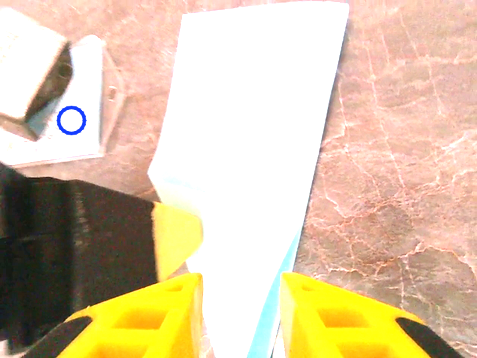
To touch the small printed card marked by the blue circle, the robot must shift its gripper 0.125m left, 0.017m up and 0.140m forward.
